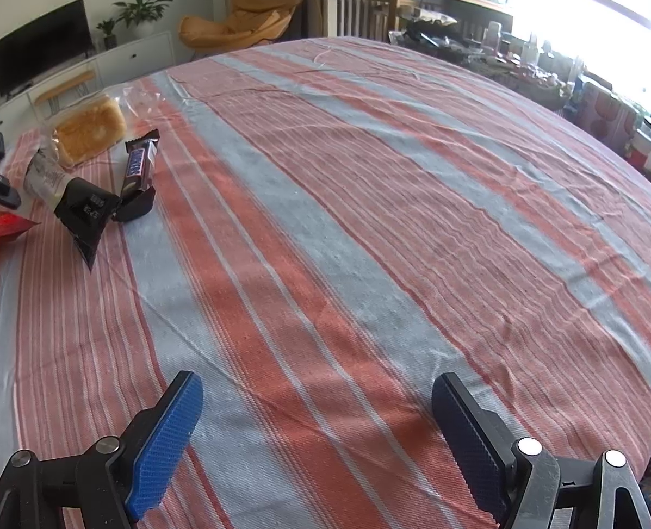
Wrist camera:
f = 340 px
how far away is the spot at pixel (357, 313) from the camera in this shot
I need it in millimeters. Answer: 137 mm
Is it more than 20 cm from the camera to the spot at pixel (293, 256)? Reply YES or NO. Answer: NO
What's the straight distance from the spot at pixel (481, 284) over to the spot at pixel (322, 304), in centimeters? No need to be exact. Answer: 8 cm
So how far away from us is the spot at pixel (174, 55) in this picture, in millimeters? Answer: 2066 mm
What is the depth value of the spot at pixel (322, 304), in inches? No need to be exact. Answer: 6 in
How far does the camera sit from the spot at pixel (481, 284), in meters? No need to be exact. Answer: 0.15 m
